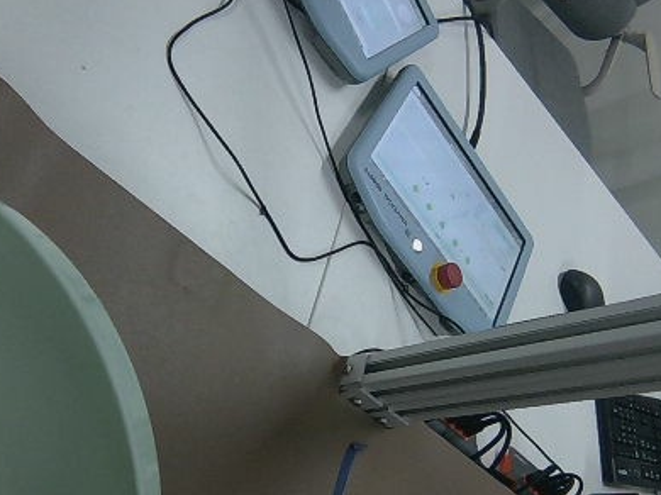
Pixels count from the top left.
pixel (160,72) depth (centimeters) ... 69.3
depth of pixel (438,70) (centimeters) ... 104.3
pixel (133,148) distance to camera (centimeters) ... 65.1
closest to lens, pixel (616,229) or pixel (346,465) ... pixel (346,465)
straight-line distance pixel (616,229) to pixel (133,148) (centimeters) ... 94.6
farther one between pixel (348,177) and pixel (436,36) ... pixel (436,36)
